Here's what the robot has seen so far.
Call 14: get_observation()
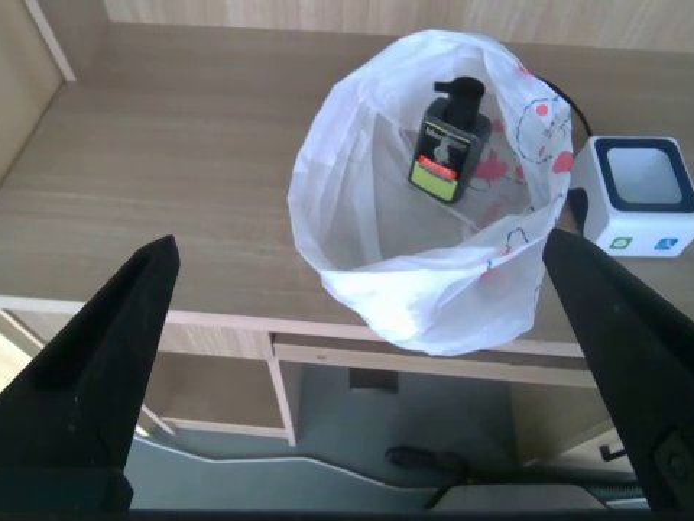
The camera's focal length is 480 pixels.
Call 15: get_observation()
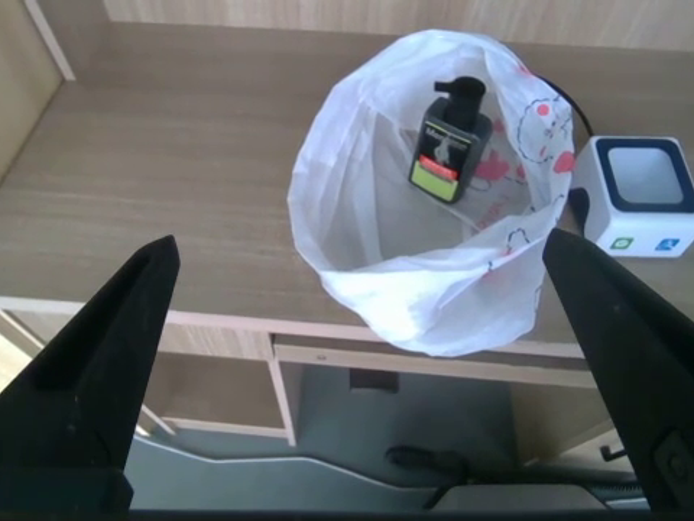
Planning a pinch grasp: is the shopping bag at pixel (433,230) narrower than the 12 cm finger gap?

No.

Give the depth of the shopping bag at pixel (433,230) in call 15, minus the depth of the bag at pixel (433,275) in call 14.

12.0 cm.

